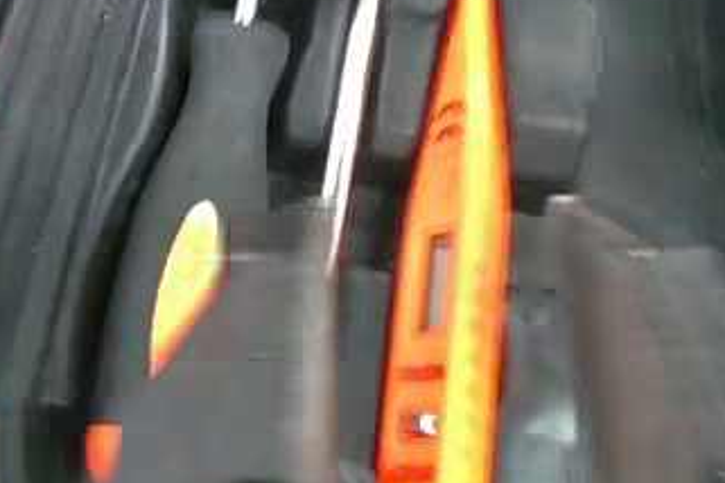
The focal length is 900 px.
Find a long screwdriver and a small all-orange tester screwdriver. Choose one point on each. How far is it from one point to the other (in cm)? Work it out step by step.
Long screwdriver: at (211, 170), depth ~ 14.7 cm
Small all-orange tester screwdriver: at (448, 326), depth ~ 14.3 cm
Offset across the image ~ 4.6 cm
Depth offset = 14.7 - 14.3 = 0.4 cm
Straight-line distance = sqrt(offset across the image**2 + depth offset**2) = sqrt(4.6**2 + 0.4**2) = 4.6 cm
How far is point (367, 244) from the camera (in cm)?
15.7
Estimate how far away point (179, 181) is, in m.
0.15
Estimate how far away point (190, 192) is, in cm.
14.4
